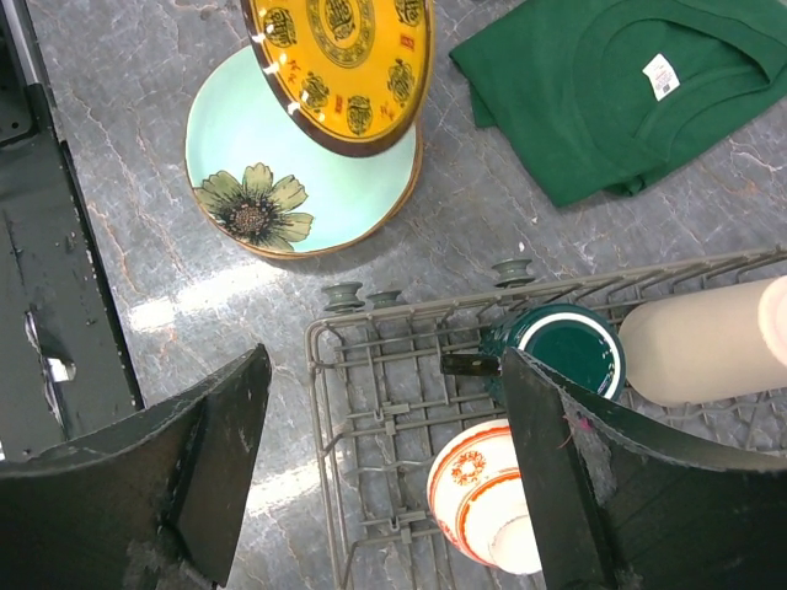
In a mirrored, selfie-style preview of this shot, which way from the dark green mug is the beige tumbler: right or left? left
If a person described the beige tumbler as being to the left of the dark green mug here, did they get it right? no
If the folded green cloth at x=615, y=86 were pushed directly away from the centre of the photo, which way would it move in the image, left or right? right
